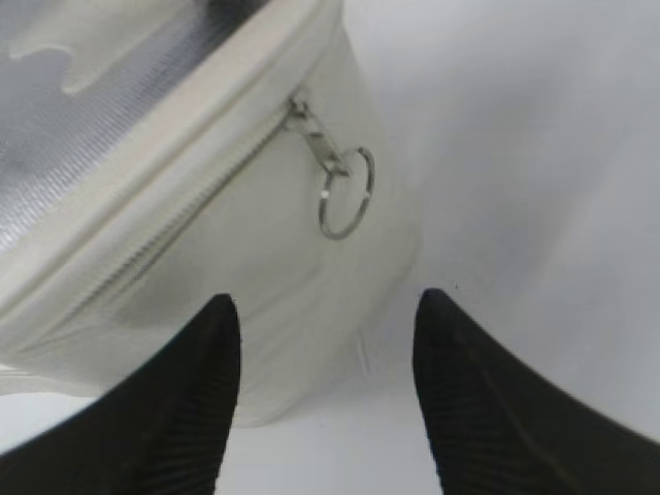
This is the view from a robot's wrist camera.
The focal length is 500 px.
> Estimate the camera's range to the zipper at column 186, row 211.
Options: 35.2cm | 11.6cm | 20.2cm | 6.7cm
11.6cm
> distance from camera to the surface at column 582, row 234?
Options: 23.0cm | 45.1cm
23.0cm
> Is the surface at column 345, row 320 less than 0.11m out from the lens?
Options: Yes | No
No
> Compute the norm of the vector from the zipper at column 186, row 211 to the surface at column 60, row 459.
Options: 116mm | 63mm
63mm
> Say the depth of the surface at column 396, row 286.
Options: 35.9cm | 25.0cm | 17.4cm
25.0cm
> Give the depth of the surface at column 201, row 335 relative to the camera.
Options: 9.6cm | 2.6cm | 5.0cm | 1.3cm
9.6cm
